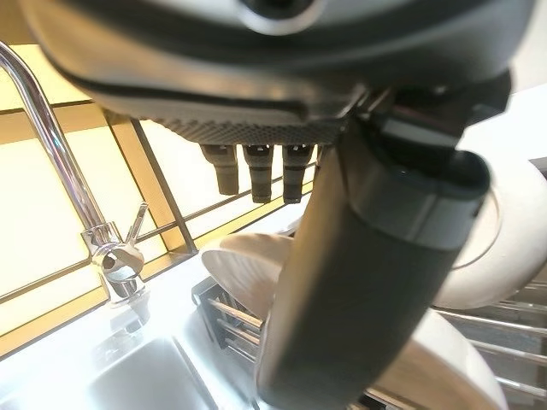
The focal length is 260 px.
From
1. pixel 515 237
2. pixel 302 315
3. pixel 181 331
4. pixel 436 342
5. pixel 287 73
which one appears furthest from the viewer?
pixel 181 331

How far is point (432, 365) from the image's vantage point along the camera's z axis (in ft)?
0.335

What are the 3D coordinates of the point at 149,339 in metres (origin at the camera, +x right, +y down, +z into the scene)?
(-0.167, 0.149, 0.317)

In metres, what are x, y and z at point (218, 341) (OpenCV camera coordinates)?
(-0.098, 0.178, 0.374)

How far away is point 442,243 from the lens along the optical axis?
5.6cm

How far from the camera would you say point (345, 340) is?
69 mm

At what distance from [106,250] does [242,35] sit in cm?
38.9

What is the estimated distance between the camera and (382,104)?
2.06 inches

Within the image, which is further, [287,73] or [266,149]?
[266,149]

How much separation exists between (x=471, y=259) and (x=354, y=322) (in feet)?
0.830

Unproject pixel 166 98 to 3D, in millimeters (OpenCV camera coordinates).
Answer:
(-25, -24, 53)

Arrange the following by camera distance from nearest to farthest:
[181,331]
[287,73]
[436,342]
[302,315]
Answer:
[287,73]
[302,315]
[436,342]
[181,331]

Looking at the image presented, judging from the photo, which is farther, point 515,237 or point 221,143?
point 515,237

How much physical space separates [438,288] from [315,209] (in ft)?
0.118

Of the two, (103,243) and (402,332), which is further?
(103,243)

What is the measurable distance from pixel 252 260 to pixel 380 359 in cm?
8.8

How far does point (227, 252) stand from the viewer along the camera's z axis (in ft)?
0.553

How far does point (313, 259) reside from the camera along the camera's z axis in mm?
64

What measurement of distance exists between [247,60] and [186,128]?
37mm

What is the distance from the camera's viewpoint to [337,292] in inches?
2.47

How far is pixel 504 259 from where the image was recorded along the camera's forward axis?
0.240m

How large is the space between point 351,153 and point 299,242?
2.8 centimetres

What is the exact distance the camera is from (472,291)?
0.838 feet
